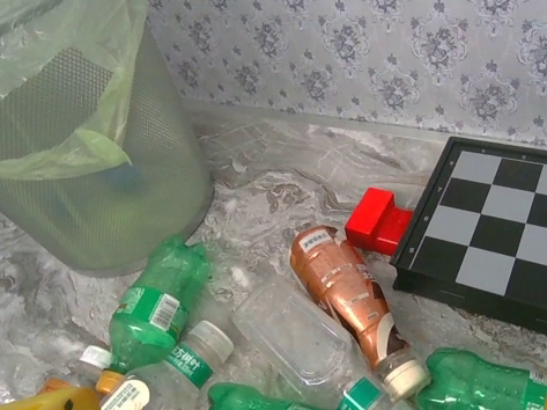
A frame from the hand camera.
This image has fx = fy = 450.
**The green bottle at (x=480, y=401) sits toward which compass direction, east or west, if this photo was taken with the camera level and looking south?**
west

**If a scanner swept across the photo starting from its left edge, which would it reach first, the orange-red bottle at (x=329, y=265) or the green bottle at (x=480, y=401)?**
the orange-red bottle

